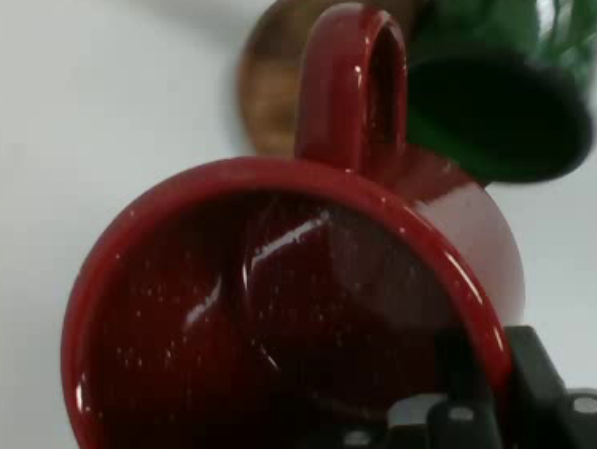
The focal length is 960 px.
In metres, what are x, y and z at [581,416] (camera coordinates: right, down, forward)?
(0.043, 0.029, 0.146)

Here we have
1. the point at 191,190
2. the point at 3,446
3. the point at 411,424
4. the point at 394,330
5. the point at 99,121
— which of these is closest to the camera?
the point at 411,424

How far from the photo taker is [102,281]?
194mm

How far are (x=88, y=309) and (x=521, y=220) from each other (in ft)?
1.07

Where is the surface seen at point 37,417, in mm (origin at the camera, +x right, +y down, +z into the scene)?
(-118, 88, 438)

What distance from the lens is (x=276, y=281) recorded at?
251mm

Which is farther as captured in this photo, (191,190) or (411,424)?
(191,190)

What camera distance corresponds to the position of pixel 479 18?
1.136 feet

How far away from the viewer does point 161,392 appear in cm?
22.6

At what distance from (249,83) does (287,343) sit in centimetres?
24.9

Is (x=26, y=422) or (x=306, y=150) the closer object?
(x=306, y=150)

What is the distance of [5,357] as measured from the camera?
17.60 inches

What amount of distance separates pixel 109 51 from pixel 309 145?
33.3 centimetres

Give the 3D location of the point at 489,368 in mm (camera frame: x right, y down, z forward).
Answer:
(35, 26, 174)

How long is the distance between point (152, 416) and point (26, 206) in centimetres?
27.5

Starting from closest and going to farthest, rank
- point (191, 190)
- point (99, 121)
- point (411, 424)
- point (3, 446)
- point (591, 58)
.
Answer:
point (411, 424) → point (191, 190) → point (591, 58) → point (3, 446) → point (99, 121)

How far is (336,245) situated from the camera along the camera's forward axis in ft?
0.81

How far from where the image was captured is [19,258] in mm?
463

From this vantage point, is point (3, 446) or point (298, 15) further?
point (298, 15)

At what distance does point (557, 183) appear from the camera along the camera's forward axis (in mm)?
491

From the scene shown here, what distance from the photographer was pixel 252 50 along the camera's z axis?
487 millimetres

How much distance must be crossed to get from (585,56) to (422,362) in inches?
6.92

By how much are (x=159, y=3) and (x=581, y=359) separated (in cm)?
28.1
